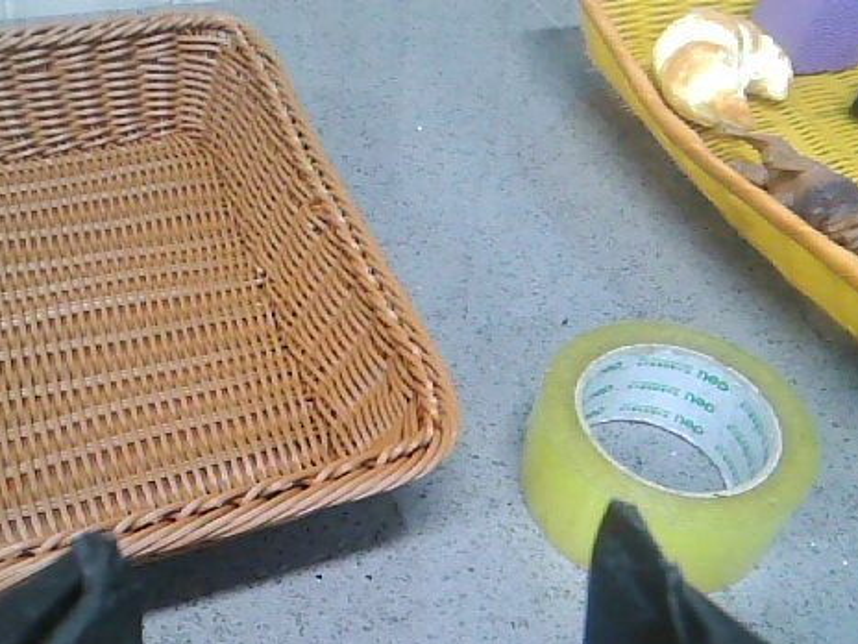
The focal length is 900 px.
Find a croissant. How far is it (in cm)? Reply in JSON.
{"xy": [718, 60], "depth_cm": 54.9}
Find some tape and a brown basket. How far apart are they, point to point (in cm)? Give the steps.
Tape: pixel (672, 378), depth ≈ 39.9 cm
Brown basket: pixel (97, 297), depth ≈ 43.4 cm
Gap across the image ≈ 26.6 cm
Depth gap = 43.4 - 39.9 = 3.5 cm
Total distance = √(gap across the image² + depth gap²) = √(26.6² + 3.5²) = 26.8 cm
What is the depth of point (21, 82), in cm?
48.7
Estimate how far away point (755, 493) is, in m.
0.339
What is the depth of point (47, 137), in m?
0.505
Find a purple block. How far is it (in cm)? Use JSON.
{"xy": [823, 36], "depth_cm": 61.3}
